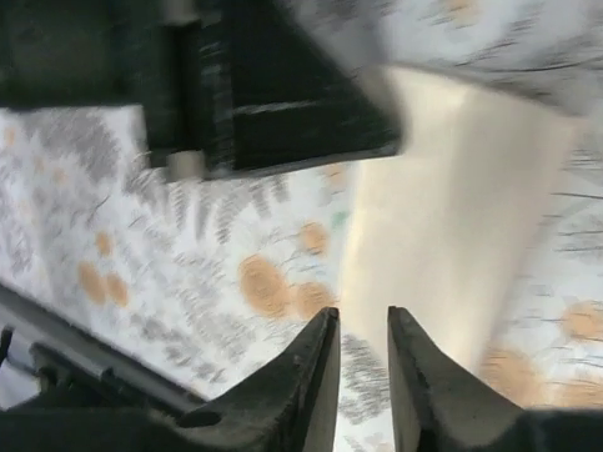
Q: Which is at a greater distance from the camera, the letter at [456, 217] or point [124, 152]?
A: Point [124, 152]
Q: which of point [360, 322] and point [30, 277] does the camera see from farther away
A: Point [30, 277]
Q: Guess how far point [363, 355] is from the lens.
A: 284mm
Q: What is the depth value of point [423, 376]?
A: 92mm
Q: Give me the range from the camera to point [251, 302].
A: 336mm
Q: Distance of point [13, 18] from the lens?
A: 157mm
